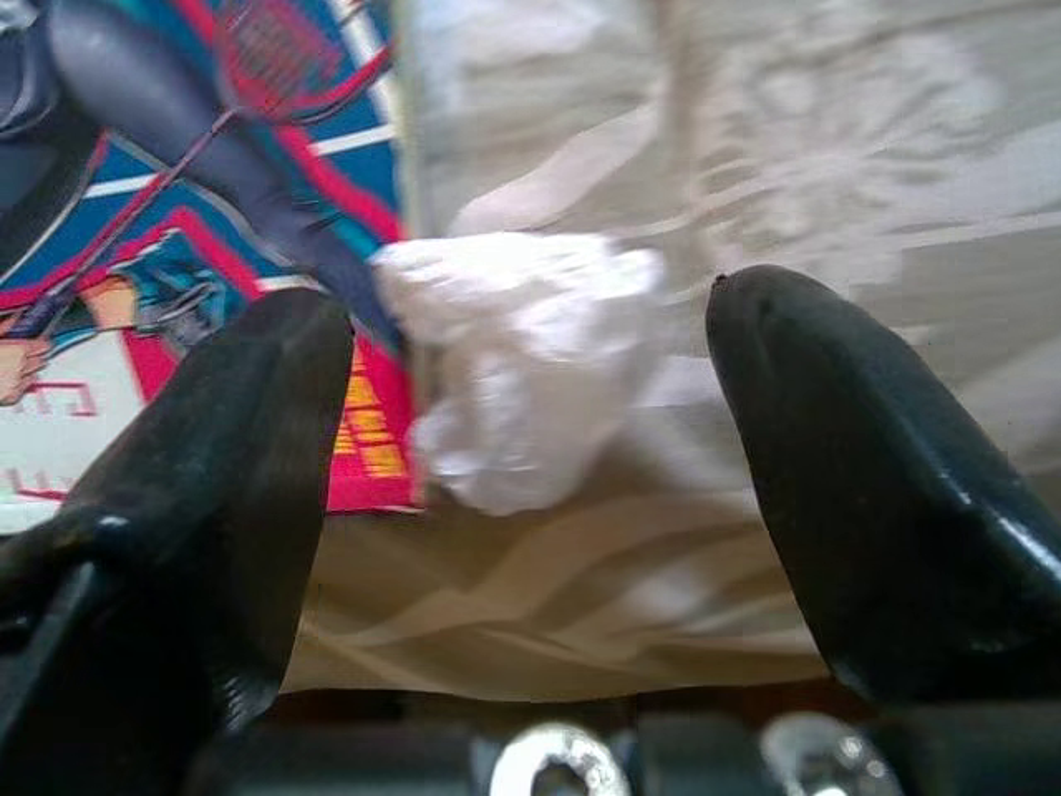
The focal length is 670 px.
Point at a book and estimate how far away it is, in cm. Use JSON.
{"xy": [277, 199], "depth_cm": 12.0}
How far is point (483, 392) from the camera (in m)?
0.117
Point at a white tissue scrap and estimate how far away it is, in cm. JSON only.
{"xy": [542, 322], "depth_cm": 11.8}
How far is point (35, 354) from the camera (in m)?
0.128
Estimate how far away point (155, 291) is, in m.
0.126
